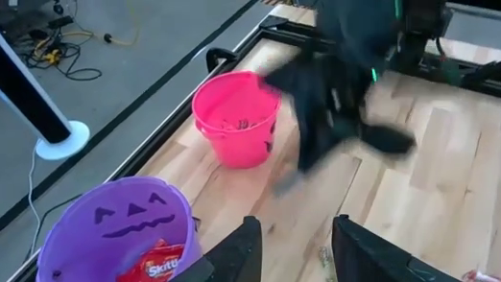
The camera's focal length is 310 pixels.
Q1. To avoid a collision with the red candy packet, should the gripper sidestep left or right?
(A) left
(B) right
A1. (B) right

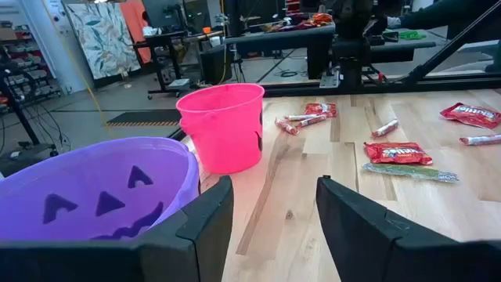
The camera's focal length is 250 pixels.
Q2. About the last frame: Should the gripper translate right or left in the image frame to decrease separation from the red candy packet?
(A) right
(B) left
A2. (A) right

